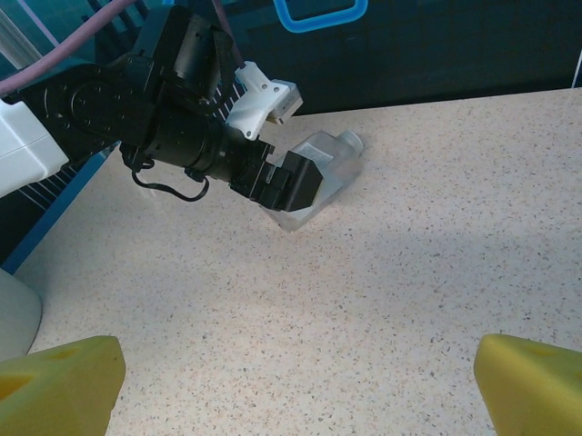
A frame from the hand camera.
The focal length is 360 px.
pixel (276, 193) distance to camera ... 36.2 cm
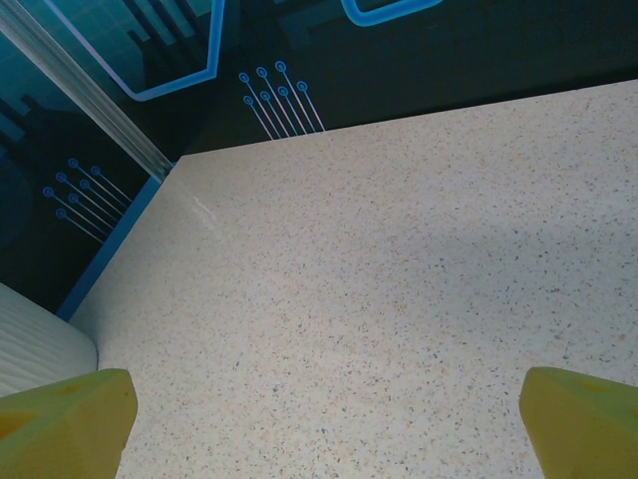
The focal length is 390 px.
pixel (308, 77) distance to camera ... 58.8 cm
